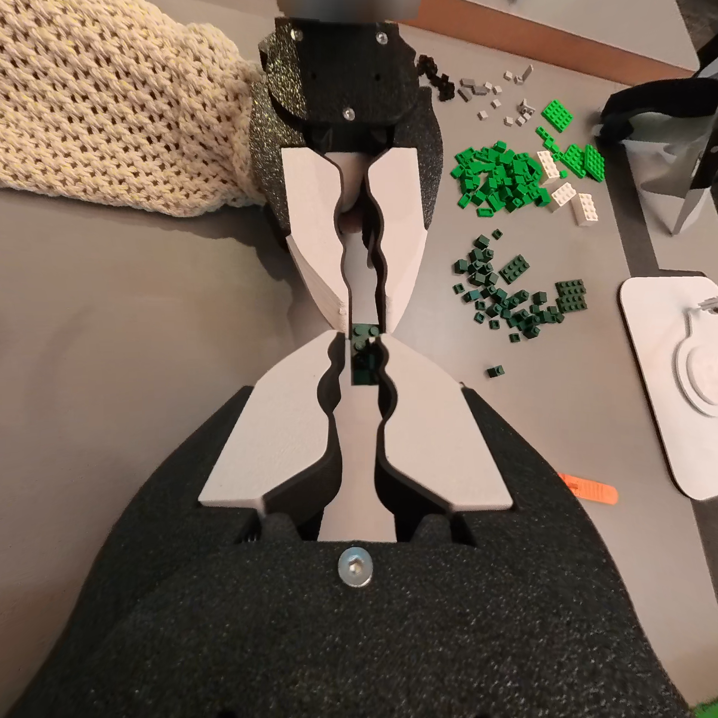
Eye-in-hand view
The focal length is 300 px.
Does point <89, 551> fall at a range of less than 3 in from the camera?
no

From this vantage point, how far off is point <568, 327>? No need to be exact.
12 in

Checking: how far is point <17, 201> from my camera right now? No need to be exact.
8 in

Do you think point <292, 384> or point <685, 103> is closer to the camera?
point <292, 384>

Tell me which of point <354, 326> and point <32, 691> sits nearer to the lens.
point <32, 691>

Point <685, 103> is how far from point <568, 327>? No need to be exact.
10 in

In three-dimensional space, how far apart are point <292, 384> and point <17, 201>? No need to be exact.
10 in

